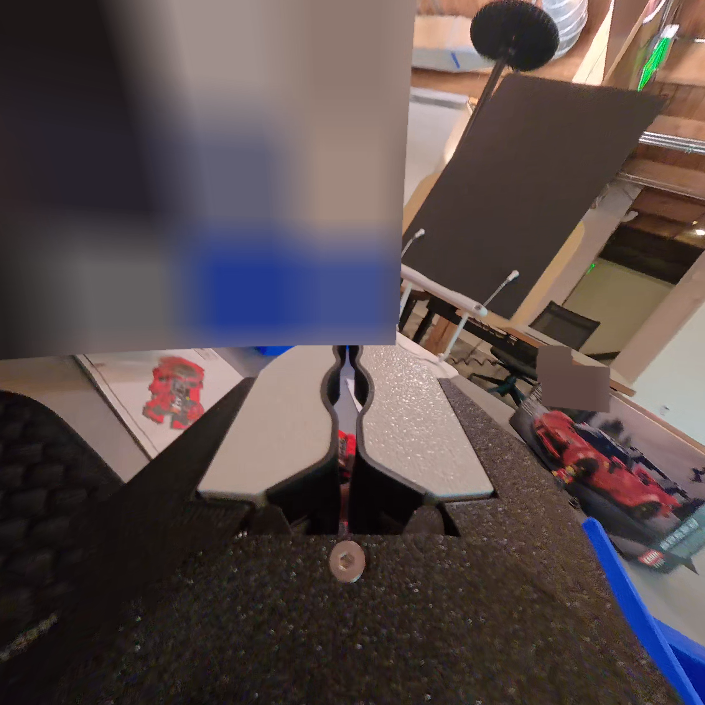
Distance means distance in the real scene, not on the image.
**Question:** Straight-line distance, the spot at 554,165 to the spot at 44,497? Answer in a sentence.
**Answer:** A straight line from the spot at 554,165 to the spot at 44,497 would be 78.2 centimetres long.

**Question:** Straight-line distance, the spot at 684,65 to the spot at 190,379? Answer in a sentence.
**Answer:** A straight line from the spot at 684,65 to the spot at 190,379 would be 475.8 centimetres long.

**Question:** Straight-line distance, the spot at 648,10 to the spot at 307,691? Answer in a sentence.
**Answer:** A straight line from the spot at 648,10 to the spot at 307,691 would be 357.5 centimetres long.

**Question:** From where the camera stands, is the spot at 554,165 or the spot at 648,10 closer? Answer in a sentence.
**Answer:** In this photo, of the spot at 554,165 and the spot at 648,10, the one closer to the camera is the spot at 554,165.

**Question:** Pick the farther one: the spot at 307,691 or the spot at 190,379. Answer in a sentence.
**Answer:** Given the spot at 307,691 and the spot at 190,379, the farther one from the lens is the spot at 190,379.

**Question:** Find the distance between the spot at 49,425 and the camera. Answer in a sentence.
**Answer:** The spot at 49,425 sits 19.4 centimetres from the camera.

